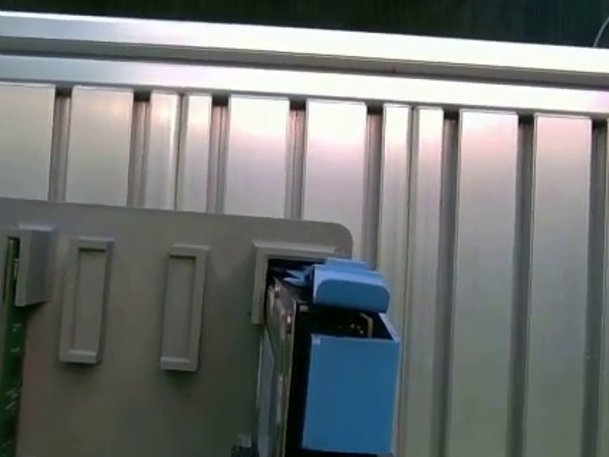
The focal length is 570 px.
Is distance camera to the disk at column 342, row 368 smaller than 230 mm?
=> Yes.
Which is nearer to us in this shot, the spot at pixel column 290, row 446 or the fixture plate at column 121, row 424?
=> The spot at pixel column 290, row 446.
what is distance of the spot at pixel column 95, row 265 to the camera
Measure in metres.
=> 0.262 m.
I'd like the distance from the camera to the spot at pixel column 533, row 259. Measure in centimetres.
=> 29.6 cm.
